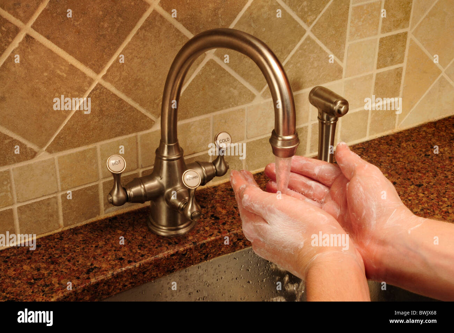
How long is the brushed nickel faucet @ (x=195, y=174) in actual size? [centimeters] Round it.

31 centimeters

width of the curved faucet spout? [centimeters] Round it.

17 centimeters

